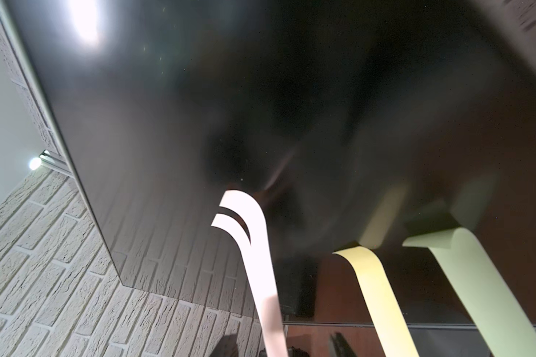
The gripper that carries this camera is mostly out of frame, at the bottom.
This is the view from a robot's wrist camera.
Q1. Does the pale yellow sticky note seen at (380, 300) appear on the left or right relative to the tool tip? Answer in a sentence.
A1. Horizontally, the pale yellow sticky note seen at (380, 300) is offset from the gripper to the right.

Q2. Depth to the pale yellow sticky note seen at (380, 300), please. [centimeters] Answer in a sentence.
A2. The pale yellow sticky note seen at (380, 300) appears at a camera distance of 13.4 cm.

